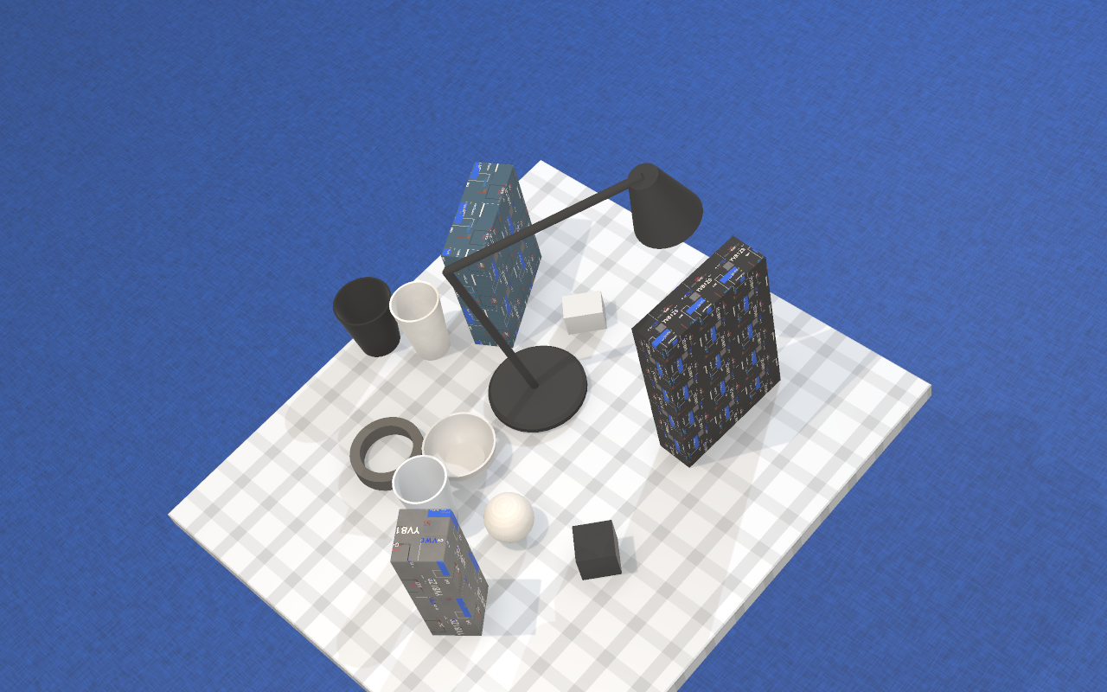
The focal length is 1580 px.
From the camera, how far is the bowl seen at (461, 445)? approximately 2.19 metres
Compare the spot at pixel (544, 402) with the spot at pixel (954, 30): which one is closer to the camera? the spot at pixel (544, 402)
What's the camera's distance to the block seen at (584, 312)? approximately 2.24 metres
Is the spot at pixel (520, 410) less than 5 metres out from the lens? yes
Is the spot at pixel (476, 560) nearer the camera than the spot at pixel (807, 176) is? yes
